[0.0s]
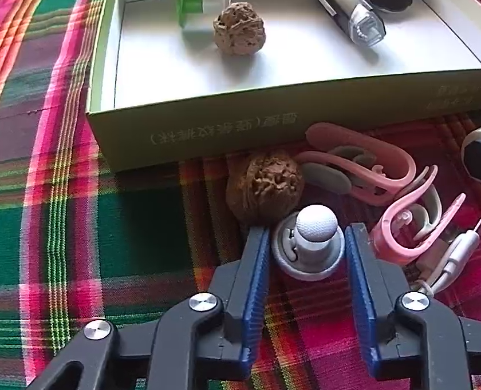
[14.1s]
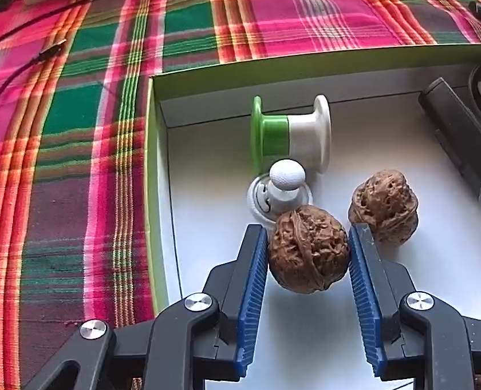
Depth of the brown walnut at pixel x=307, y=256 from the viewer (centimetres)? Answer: about 11.1 cm
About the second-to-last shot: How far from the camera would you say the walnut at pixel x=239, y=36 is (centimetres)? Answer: about 16.1 cm
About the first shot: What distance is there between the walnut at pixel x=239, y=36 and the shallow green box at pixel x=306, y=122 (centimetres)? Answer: about 5.8 cm
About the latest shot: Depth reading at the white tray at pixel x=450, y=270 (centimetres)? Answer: about 12.7 cm
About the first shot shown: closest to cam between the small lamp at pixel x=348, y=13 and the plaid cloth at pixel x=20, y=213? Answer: the plaid cloth
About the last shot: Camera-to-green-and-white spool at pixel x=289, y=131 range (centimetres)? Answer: about 13.8 cm
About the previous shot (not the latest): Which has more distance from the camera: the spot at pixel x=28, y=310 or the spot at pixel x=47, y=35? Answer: the spot at pixel x=47, y=35
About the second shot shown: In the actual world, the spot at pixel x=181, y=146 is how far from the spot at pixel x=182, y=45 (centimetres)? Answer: about 8.6 cm
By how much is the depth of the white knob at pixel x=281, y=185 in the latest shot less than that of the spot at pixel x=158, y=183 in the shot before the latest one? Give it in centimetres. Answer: 2.2 cm
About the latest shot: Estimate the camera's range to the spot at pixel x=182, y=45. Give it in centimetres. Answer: about 21.4 cm
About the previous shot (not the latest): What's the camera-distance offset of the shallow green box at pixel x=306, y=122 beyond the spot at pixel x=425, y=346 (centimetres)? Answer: about 8.0 cm
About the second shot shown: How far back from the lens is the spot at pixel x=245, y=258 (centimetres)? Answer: about 10.3 cm
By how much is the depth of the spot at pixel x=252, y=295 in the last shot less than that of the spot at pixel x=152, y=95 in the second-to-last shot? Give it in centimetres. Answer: 7.4 cm
